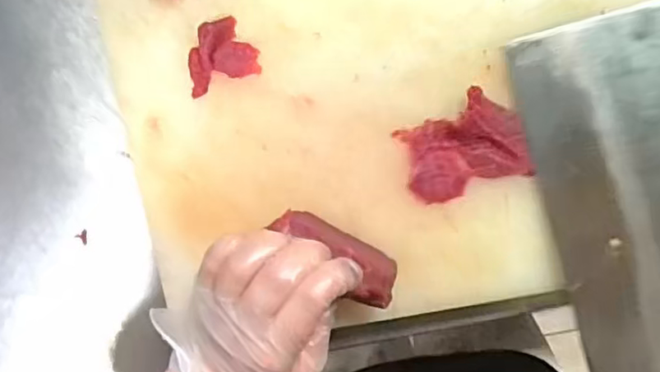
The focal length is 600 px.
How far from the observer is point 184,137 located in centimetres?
36.6

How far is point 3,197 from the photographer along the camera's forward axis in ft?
1.370

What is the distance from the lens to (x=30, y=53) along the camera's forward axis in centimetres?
41.3

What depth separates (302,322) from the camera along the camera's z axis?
301 millimetres

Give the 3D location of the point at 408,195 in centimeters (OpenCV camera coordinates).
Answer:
(4.5, 0.5, 36.4)

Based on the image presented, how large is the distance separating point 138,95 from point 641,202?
0.969 feet

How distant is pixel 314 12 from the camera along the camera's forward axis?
357mm

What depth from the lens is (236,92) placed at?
0.362 m

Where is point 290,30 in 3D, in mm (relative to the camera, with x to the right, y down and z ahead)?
(-25, -94, 359)

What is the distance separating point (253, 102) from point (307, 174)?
5.5 centimetres

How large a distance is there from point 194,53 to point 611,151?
243 mm

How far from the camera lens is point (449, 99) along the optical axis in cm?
35.7

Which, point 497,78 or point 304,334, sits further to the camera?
point 497,78

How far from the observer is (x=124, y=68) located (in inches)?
14.13

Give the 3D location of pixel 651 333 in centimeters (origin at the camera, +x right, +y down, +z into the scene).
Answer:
(17.2, 8.0, 35.0)

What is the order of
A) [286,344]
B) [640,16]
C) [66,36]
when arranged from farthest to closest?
1. [66,36]
2. [640,16]
3. [286,344]

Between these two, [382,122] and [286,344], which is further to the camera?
[382,122]

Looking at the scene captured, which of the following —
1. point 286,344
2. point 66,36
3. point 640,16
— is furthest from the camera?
point 66,36

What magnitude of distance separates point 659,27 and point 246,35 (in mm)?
224

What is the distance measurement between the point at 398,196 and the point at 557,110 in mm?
99

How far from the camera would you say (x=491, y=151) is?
35.7 centimetres

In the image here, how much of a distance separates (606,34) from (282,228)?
0.204 m
